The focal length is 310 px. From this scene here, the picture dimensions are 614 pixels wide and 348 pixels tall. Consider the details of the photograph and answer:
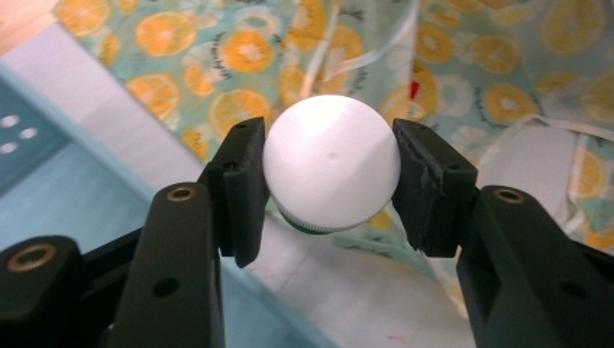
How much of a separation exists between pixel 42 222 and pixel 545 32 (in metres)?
0.44

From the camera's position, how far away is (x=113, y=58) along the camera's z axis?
0.861 ft

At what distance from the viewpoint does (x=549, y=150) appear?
277 mm

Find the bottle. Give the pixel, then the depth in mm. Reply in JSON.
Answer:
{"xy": [330, 164], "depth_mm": 86}

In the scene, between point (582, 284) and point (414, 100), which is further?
point (414, 100)

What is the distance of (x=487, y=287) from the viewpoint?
0.07 m

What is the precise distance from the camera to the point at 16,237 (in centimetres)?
21.0

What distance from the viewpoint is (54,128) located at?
0.23 meters

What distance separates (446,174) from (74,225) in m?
0.24

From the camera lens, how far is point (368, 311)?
217 mm

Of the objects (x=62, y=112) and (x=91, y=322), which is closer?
(x=91, y=322)

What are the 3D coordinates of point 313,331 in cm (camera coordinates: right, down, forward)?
(0.6, 10.5, 20.8)

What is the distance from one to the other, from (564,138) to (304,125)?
305mm

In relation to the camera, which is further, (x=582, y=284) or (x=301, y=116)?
(x=301, y=116)

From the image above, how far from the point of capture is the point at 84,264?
0.208ft

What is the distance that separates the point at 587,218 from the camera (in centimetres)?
25.3

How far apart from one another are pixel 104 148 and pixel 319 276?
0.618ft

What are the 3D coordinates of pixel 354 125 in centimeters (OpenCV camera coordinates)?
(1.4, -1.4, 9.1)
